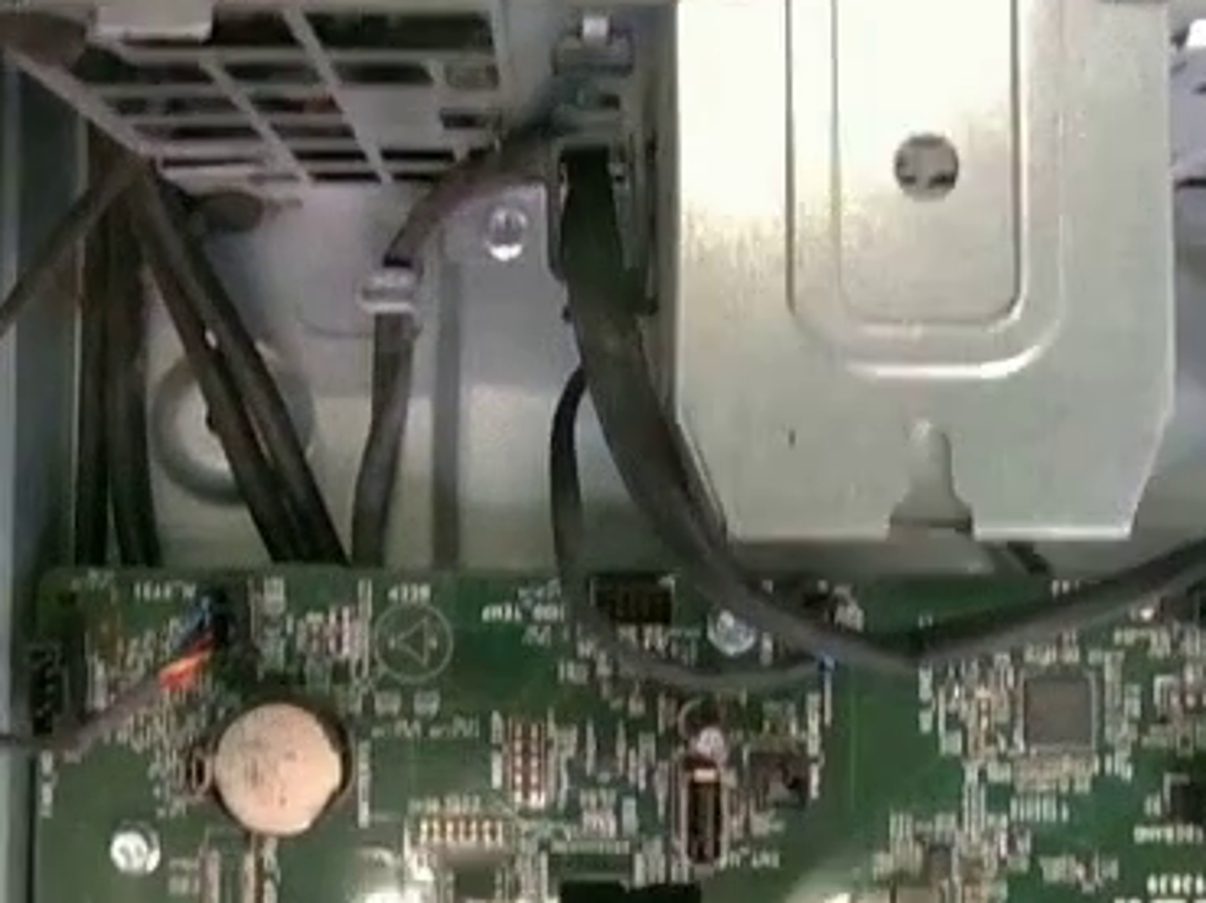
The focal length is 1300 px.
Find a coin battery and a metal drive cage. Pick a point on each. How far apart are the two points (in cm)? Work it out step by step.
Coin battery: at (275, 767), depth: about 19.8 cm
Metal drive cage: at (924, 229), depth: about 12.4 cm
Gap across the image: about 10.5 cm
Depth gap = 19.8 - 12.4 = 7.4 cm
Distance = sqrt(gap across the image^2 + depth gap^2) = sqrt(10.5^2 + 7.4^2) = 12.8 cm
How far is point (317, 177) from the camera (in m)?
0.207
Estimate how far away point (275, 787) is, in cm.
19.8
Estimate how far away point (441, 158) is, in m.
0.195
